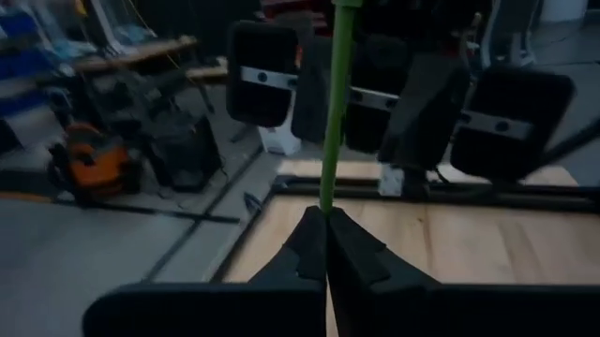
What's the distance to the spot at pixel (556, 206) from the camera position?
625 mm
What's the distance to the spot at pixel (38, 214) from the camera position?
2495 mm
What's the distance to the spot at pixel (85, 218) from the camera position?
2340 mm
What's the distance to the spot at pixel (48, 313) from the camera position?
1629 mm
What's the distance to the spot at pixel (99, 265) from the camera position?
1887 mm
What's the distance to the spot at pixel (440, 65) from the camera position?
137 mm
